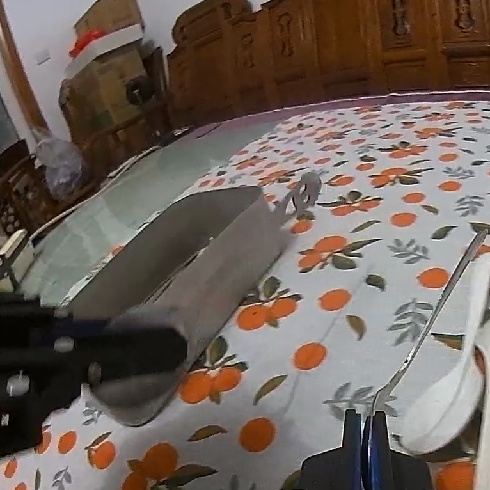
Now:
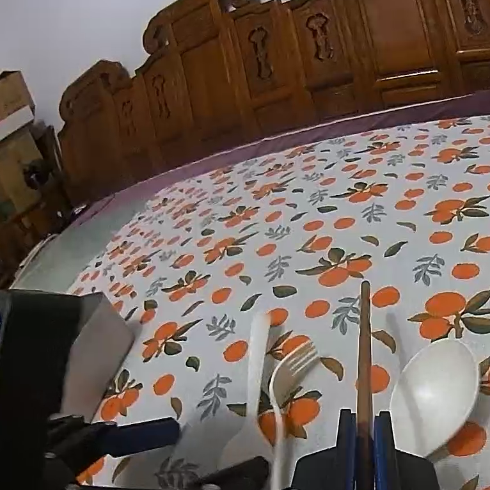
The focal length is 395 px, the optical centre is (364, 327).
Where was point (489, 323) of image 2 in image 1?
out of view
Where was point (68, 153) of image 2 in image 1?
[175, 76]
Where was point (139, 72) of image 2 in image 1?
[265, 7]
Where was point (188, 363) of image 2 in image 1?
[368, 280]
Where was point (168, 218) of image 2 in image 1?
[309, 141]
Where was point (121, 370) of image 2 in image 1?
[267, 277]
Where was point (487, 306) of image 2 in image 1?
out of view
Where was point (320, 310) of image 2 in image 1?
out of view
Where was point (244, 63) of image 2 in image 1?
[380, 16]
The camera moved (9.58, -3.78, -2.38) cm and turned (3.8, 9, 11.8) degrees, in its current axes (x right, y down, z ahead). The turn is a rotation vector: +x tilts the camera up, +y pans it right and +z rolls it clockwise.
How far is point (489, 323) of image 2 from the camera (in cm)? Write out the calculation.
In image 1: out of view, so can't triangulate
Depth ≈ 24.0 cm
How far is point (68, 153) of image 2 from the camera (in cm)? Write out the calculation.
In image 1: (175, 76)
Lens distortion: too large to triangulate
Depth ≈ 145.9 cm
